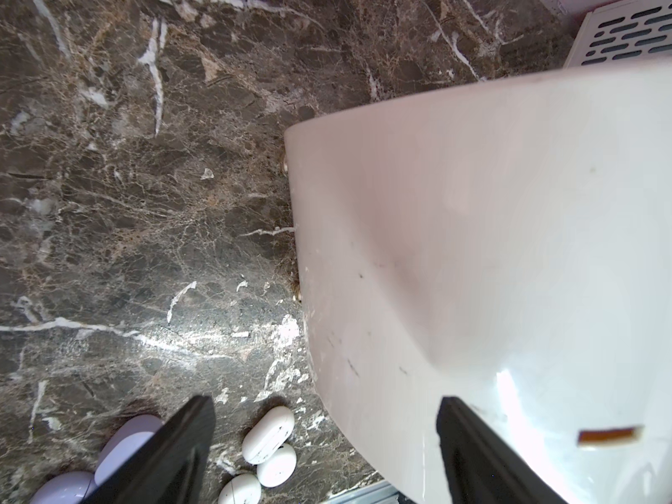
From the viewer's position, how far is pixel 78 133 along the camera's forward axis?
7.36 inches

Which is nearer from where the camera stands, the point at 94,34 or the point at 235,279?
the point at 94,34

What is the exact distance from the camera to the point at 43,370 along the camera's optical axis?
21.3 centimetres

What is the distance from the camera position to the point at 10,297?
192 mm

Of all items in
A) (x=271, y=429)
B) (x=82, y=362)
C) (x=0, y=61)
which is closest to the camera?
(x=0, y=61)

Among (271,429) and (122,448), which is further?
(271,429)

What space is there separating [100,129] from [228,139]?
0.087m

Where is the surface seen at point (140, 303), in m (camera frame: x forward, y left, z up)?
(0.234, 0.168, -0.041)

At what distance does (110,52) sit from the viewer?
0.184 meters

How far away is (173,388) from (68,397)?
78 mm

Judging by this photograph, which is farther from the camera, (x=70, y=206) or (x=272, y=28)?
(x=272, y=28)

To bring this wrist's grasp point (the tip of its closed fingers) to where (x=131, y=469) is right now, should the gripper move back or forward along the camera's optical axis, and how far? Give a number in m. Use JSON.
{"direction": "back", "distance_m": 0.034}

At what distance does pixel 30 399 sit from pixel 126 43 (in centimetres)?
26.5

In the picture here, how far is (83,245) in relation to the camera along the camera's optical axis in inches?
8.08

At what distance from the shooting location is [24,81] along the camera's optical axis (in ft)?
0.554

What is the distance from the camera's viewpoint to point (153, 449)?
6.7cm

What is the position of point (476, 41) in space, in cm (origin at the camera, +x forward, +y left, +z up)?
(33.1, -16.1, 22.7)

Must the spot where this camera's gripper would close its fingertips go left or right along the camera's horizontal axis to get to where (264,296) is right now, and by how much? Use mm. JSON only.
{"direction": "left", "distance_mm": 70}

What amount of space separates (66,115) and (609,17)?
0.620 metres

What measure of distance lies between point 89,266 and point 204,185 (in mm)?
104

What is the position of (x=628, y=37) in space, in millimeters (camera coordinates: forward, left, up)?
(370, -368, 253)

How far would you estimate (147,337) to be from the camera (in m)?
0.244

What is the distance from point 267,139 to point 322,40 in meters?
0.095

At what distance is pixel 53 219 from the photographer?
192mm

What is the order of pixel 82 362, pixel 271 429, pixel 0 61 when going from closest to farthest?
pixel 0 61, pixel 82 362, pixel 271 429

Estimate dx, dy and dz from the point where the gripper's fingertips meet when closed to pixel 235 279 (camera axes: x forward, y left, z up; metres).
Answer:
(0.174, 0.094, 0.025)

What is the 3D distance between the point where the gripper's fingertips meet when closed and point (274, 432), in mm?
269
